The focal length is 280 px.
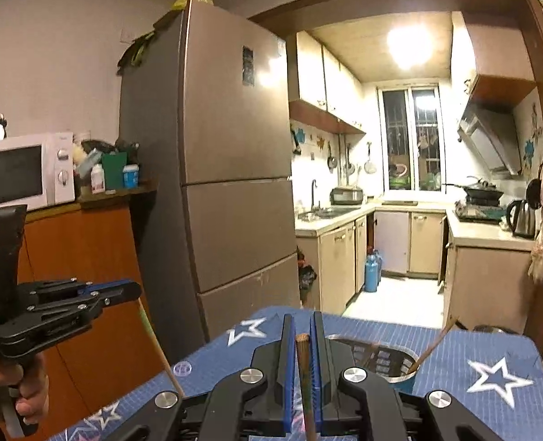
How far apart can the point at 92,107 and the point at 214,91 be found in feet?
2.277

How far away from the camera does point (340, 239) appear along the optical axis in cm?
196.3

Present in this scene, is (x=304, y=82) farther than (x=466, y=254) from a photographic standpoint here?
Yes

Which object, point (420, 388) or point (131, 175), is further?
point (131, 175)

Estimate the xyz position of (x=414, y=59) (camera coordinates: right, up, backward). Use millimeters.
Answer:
(1387, 1696, -2231)

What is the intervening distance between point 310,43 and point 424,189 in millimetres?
2211

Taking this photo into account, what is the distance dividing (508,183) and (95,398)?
2.824m

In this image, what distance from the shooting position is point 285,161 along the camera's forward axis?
4.015 feet

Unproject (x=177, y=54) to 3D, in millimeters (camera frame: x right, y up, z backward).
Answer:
(-335, 576, -804)

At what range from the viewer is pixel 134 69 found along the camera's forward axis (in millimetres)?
1046

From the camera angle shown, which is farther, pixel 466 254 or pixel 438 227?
pixel 438 227

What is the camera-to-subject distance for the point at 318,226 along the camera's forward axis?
177.5 cm

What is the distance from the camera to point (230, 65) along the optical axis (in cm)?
91.8

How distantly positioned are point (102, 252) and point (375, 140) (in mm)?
3178

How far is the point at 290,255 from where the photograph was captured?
1263mm

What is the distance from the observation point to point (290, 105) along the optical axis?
1965 millimetres

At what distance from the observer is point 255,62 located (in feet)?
3.324

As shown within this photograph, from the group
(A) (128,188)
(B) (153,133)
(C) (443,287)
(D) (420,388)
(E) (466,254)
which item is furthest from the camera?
(C) (443,287)

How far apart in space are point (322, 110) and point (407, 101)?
1.591 m

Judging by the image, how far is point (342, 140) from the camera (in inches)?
131.40

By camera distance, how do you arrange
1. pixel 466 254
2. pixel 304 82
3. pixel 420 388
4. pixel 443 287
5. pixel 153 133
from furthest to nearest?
pixel 443 287
pixel 304 82
pixel 466 254
pixel 153 133
pixel 420 388

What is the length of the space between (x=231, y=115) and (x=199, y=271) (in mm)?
548

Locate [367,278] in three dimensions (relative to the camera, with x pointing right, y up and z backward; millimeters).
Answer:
(938, -562, -2569)
